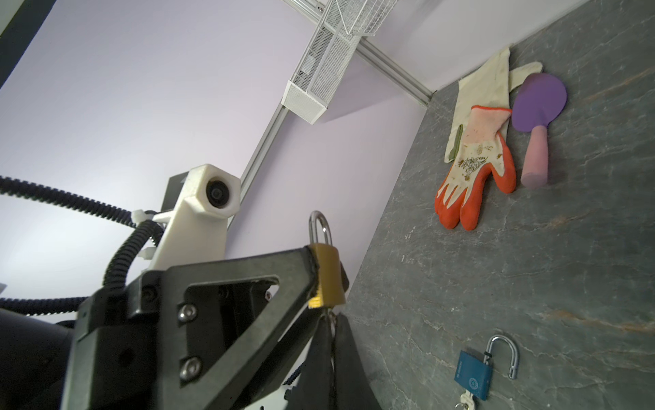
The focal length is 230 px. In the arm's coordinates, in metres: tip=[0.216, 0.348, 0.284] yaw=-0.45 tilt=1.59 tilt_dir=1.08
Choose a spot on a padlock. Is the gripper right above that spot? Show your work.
Padlock: at (331, 295)
Where the gripper would land: (328, 328)
Offset right in the picture ~ 0.010 m
Offset up in the picture ~ 0.006 m
Picture right, in the arm's axes = (cos(yaw), sin(yaw)) = (cos(-0.45), sin(-0.45)) = (0.900, -0.435)
Picture up, in the arm's axes = (-sin(yaw), cos(yaw)) = (0.435, 0.900)
Move = offset right * picture right + offset up * picture up = 0.010 * (0.900, -0.435) + 0.006 * (0.435, 0.900) = (0.012, 0.001) m
Goal = tip + move = (0.216, 0.348) + (0.012, 0.001) = (0.228, 0.349) m
Length of the move = sqrt(0.012**2 + 0.001**2) = 0.012 m
Lined up (within 0.02 m)? 0.012 < 0.02, so yes
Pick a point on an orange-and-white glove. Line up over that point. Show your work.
Orange-and-white glove: at (483, 157)
Where the gripper would land: (328, 328)
Offset right in the picture ~ 0.117 m
Offset up in the picture ~ 0.323 m
Picture right, in the arm's axes = (cos(yaw), sin(yaw)) = (cos(-0.45), sin(-0.45)) = (0.900, -0.435)
Picture up, in the arm's axes = (-sin(yaw), cos(yaw)) = (0.435, 0.900)
Move = offset right * picture right + offset up * picture up = 0.117 * (0.900, -0.435) + 0.323 * (0.435, 0.900) = (0.246, 0.240) m
Goal = tip + move = (0.216, 0.348) + (0.246, 0.240) = (0.462, 0.588) m
Length of the move = sqrt(0.246**2 + 0.240**2) = 0.344 m
Lined up to begin with (within 0.02 m)? 0.344 >= 0.02, so no
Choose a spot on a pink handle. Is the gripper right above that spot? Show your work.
Pink handle: at (535, 164)
Where the gripper would land: (328, 328)
Offset right in the picture ~ 0.133 m
Offset up in the picture ~ 0.217 m
Picture right, in the arm's axes = (cos(yaw), sin(yaw)) = (cos(-0.45), sin(-0.45)) = (0.900, -0.435)
Picture up, in the arm's axes = (-sin(yaw), cos(yaw)) = (0.435, 0.900)
Move = offset right * picture right + offset up * picture up = 0.133 * (0.900, -0.435) + 0.217 * (0.435, 0.900) = (0.214, 0.137) m
Goal = tip + move = (0.216, 0.348) + (0.214, 0.137) = (0.430, 0.485) m
Length of the move = sqrt(0.214**2 + 0.137**2) = 0.254 m
Lined up (within 0.02 m)? 0.254 >= 0.02, so no
